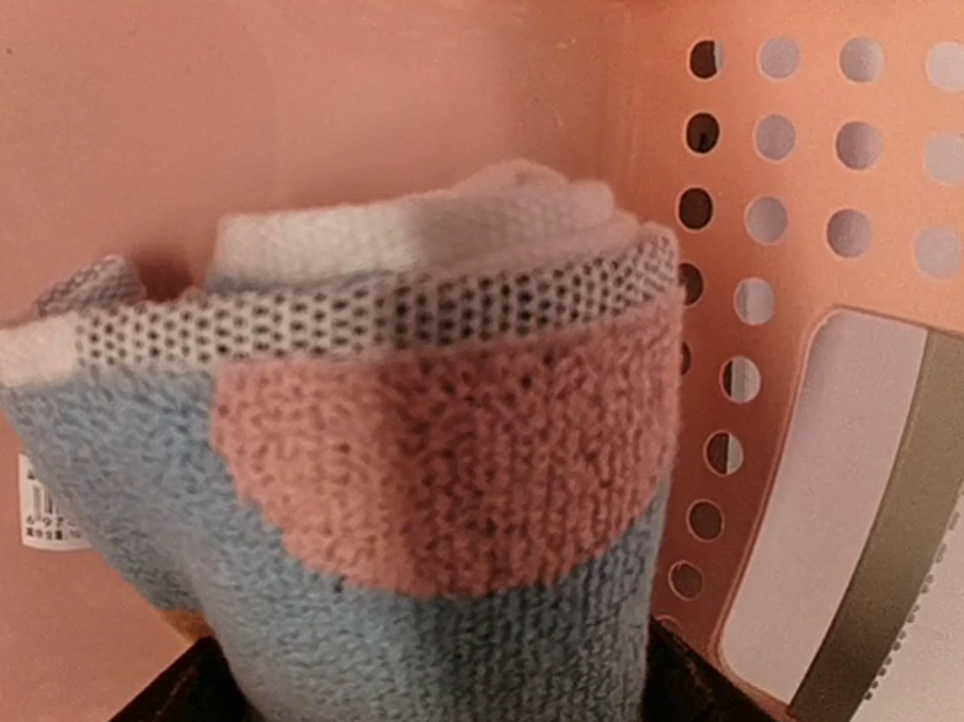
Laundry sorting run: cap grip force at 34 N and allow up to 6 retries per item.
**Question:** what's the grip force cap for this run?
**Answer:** 34 N

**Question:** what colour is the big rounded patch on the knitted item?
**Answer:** The rounded patch is pink.

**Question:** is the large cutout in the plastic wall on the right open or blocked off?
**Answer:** It's open, and you can see through to the surfaces outside.

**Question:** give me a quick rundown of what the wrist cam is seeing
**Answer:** A soft knitted item, probably a sock, fills the middle of the view, with dark gripper parts at the bottom edge. Behind it is a plastic bin or basket with rows of round holes and a larger cutout on the right. Part of a barcode sticker shows on the left.

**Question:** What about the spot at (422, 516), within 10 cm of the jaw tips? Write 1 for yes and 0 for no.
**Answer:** 1

